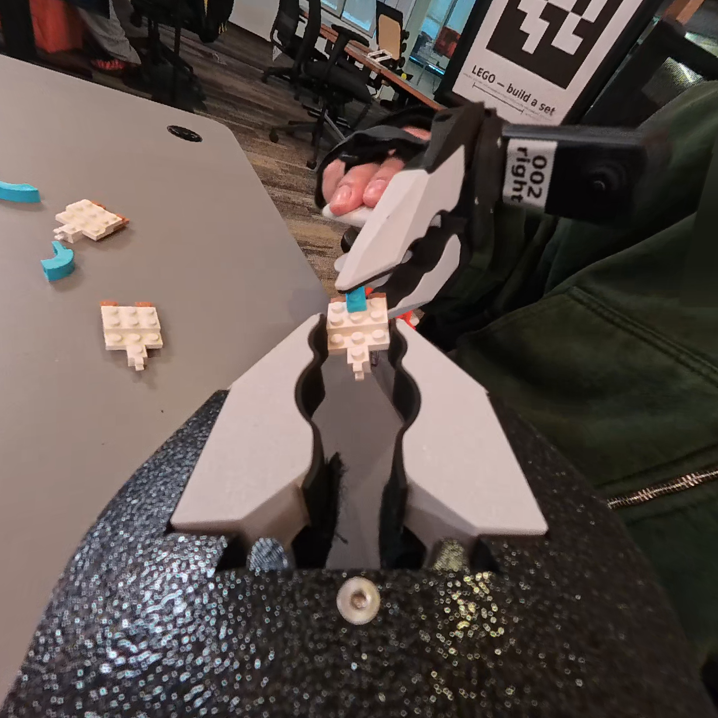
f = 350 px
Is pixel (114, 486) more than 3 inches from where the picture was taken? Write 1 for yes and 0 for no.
1
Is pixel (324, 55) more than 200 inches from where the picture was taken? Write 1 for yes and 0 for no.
0
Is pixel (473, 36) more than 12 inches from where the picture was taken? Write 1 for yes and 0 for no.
1
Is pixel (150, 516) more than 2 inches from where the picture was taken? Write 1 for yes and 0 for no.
1
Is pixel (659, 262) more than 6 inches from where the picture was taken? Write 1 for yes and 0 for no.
1
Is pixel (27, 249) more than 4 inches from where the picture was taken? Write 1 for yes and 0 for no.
1
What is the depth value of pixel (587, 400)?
Approx. 8.7 inches
